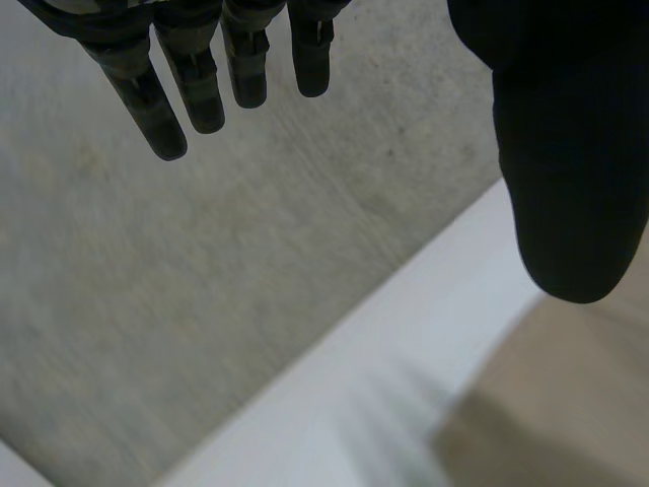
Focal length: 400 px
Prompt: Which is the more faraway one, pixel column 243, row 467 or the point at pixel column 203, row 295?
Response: The point at pixel column 203, row 295

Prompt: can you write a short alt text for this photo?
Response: black robot fingers above a grey surface with a diagonal white edge.

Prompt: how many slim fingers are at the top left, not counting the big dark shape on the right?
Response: four

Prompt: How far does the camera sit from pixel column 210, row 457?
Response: 53.2 cm

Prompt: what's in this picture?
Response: a black robotic hand reaches in from the top over a mottled grey surface, with a white strip and a tan area toward the lower right.

